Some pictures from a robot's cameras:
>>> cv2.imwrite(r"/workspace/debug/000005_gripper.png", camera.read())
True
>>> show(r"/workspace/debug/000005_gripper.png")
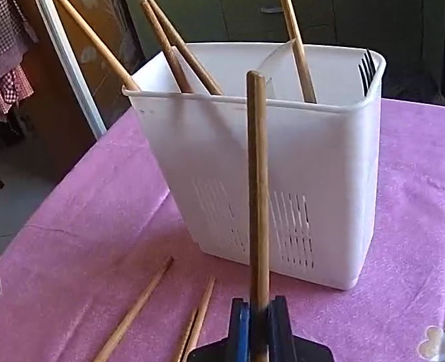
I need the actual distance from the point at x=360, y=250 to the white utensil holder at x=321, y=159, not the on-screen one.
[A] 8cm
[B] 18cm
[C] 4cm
[A]
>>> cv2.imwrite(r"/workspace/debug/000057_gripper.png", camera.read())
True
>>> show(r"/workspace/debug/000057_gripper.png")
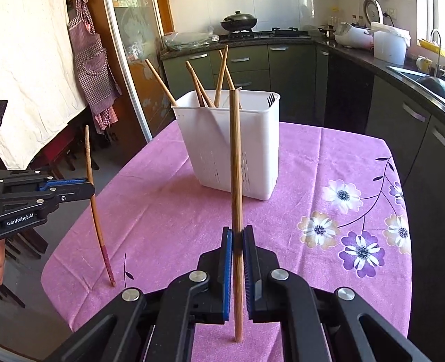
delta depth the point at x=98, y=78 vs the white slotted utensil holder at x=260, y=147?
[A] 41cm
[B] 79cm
[B]
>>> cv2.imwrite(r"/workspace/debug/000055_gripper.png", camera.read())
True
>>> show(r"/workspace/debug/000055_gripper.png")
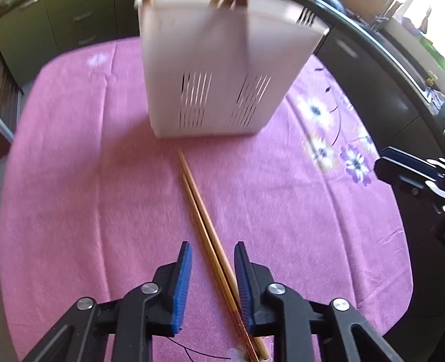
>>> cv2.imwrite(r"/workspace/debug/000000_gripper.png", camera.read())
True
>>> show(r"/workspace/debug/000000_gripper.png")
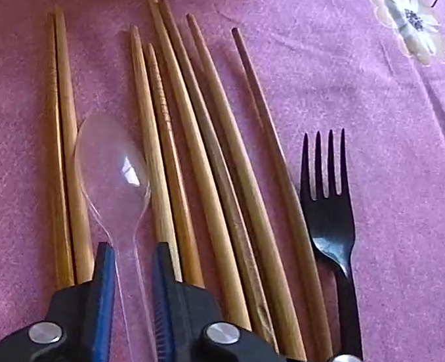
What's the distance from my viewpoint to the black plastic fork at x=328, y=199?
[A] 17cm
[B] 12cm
[A]
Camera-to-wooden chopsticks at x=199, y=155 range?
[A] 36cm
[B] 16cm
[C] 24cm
[B]
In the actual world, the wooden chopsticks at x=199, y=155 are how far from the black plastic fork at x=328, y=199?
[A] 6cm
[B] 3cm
[A]
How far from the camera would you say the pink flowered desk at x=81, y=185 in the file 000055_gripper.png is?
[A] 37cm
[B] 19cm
[B]
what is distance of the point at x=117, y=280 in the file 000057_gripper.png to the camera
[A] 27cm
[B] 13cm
[A]
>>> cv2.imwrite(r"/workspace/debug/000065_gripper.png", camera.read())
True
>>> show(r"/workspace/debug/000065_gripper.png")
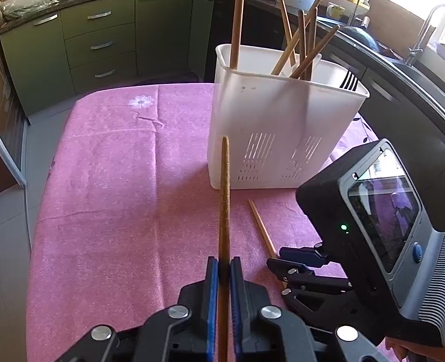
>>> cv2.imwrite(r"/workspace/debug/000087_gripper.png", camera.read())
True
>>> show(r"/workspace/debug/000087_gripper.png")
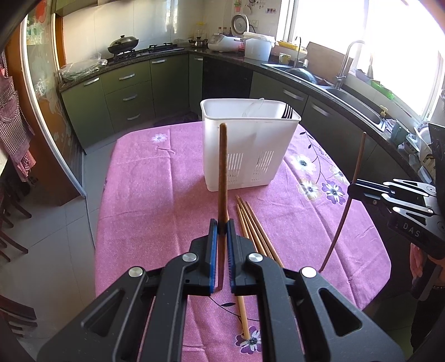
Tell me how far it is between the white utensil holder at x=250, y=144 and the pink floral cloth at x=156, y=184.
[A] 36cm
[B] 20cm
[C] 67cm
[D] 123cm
[B]
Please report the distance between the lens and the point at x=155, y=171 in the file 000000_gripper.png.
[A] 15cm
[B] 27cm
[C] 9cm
[A]
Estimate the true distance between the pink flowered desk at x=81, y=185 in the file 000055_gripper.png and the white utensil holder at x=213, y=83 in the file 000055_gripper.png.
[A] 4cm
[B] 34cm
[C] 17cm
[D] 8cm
[C]
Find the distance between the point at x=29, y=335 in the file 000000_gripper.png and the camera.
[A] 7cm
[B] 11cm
[A]
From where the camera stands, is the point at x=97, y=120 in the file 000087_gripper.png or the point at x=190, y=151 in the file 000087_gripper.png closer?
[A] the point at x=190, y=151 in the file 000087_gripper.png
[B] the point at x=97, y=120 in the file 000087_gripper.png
[A]
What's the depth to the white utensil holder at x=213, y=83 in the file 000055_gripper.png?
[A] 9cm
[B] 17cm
[B]
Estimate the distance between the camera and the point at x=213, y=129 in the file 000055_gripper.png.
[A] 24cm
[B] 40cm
[A]
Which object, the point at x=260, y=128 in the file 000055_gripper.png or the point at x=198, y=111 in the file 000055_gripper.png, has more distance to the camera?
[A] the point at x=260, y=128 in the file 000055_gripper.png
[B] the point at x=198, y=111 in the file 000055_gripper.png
[A]
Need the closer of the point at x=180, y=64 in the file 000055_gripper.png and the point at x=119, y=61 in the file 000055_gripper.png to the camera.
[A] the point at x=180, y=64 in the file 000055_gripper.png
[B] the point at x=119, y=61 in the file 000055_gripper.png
[A]
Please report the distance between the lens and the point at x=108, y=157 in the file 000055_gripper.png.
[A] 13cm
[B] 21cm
[B]
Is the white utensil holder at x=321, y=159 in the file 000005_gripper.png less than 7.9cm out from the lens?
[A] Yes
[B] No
[B]
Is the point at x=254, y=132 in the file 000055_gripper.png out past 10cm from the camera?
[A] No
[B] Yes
[B]
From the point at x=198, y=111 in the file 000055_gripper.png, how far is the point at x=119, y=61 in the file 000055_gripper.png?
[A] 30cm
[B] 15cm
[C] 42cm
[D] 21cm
[D]
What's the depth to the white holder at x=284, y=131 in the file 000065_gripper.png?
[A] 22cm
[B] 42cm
[A]
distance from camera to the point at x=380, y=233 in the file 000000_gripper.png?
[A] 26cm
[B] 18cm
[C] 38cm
[B]
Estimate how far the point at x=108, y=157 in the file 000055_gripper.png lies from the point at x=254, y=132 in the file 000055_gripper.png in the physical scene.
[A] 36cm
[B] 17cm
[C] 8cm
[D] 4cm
[B]
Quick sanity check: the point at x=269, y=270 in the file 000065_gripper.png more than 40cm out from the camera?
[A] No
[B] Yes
[A]
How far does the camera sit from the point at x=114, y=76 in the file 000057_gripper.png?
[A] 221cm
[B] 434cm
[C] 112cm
[C]
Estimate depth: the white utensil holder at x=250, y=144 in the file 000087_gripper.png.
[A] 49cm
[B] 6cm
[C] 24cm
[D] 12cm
[C]
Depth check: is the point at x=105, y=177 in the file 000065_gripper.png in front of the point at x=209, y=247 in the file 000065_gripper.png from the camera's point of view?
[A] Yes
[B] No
[B]
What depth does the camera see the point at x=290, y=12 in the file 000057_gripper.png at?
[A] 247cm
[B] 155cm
[B]
